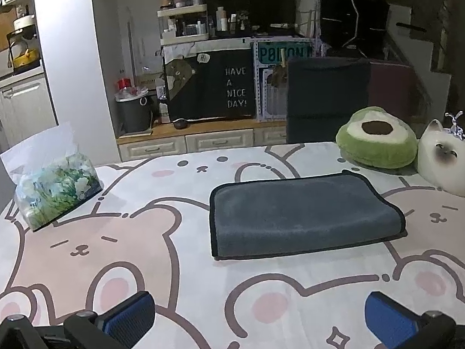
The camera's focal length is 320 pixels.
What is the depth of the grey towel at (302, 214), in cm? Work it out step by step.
Actual size ~ 29.9 cm
Endpoints: (209, 225), (392, 204)
Apparent size = sqrt((392 - 209)**2 + (225 - 204)**2) = 184 px
Depth = focal length * actual size / apparent size = 320 * 29.9 / 184 = 52.0 cm
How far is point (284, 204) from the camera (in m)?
0.535
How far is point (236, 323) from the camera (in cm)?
36.7
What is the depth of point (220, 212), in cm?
51.8
